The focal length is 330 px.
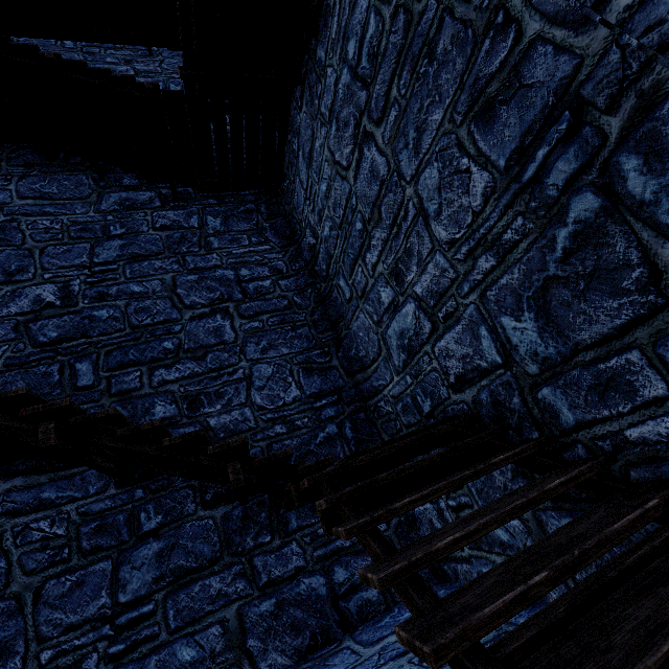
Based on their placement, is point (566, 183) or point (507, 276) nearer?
point (566, 183)

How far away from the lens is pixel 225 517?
4.35 m

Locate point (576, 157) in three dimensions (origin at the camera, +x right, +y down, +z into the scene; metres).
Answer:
(1.41, -1.03, 1.95)

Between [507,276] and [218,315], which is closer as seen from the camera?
[507,276]

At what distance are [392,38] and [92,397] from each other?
18.6 ft

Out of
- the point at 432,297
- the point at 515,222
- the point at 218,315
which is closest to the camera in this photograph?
the point at 515,222

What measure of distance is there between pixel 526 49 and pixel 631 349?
6.34 feet

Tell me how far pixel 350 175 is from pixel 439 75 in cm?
183

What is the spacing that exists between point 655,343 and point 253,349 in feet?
16.2

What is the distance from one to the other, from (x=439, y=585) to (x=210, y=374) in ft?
14.1

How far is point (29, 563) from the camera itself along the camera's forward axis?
3.76 metres

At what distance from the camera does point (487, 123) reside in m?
2.44

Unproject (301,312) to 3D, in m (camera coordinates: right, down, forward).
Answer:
(-0.61, -0.42, 6.20)

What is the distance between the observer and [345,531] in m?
1.89

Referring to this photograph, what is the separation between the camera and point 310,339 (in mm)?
5949

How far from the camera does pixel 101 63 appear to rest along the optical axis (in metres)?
8.89

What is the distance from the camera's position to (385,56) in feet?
10.9

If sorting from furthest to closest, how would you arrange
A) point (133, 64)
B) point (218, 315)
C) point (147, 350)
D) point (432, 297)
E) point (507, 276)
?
point (133, 64) → point (218, 315) → point (147, 350) → point (432, 297) → point (507, 276)

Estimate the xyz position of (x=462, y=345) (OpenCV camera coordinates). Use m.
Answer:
(1.22, 0.10, 3.18)

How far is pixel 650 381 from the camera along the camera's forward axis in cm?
185

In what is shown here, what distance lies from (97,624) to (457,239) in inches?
214

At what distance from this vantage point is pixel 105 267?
230 inches

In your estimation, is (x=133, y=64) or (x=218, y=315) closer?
(x=218, y=315)
